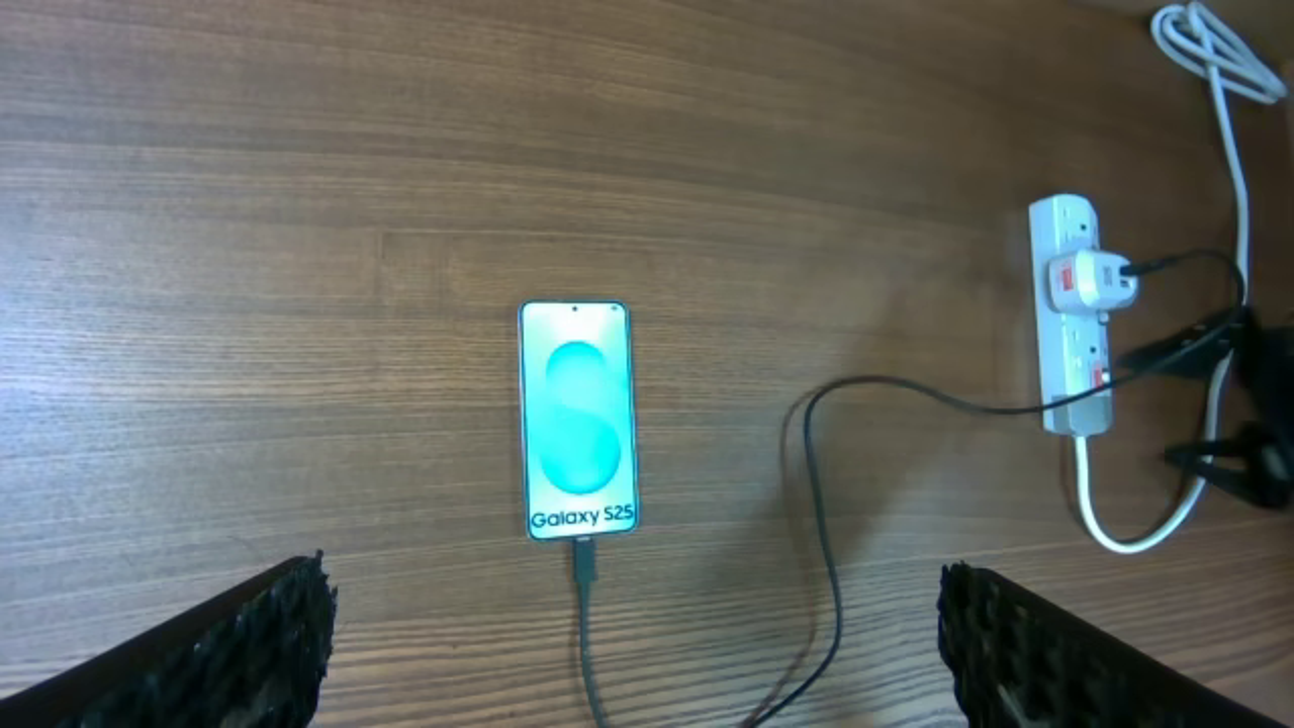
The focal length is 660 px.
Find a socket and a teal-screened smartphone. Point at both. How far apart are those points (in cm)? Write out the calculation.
Socket: at (1062, 215), depth ≈ 55.6 cm
Teal-screened smartphone: at (577, 367), depth ≈ 41.2 cm
Difference in the image plane ≈ 42.0 cm
Depth difference = 55.6 - 41.2 = 14.4 cm
Straight-line distance = √(difference in the image plane² + depth difference²) = √(42.0² + 14.4²) = 44.4 cm
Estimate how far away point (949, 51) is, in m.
0.57
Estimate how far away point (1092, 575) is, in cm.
55.8
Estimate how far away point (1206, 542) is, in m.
0.61
